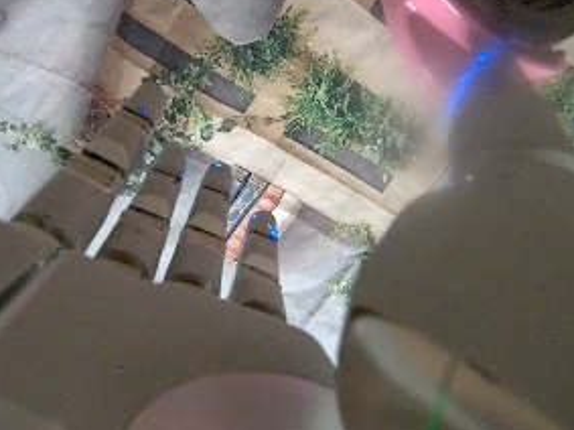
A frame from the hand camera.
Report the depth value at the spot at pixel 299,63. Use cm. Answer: Maybe 59.1 centimetres.
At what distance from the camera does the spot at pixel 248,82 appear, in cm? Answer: Estimated at 57.9 centimetres.
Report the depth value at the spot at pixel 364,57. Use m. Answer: It's 0.621 metres away.
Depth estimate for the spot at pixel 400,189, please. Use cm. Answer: It's 76.8 centimetres away.
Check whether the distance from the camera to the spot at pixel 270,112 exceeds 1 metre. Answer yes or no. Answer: No
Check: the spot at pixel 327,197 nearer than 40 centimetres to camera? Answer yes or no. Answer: No
